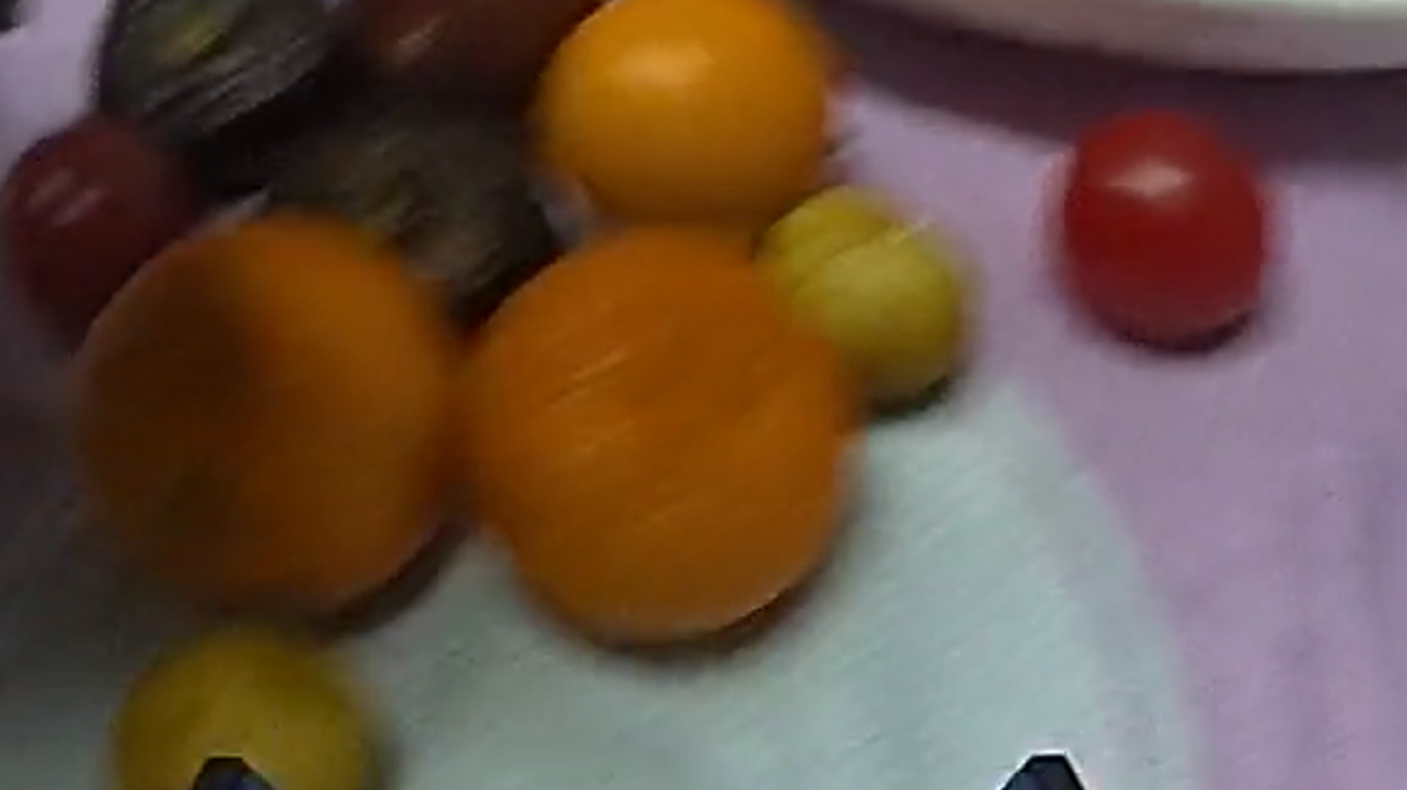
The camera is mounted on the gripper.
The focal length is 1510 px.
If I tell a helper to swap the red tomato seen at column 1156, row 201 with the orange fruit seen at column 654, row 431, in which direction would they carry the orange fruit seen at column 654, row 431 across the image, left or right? Right
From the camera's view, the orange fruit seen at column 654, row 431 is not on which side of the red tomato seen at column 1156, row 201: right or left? Right
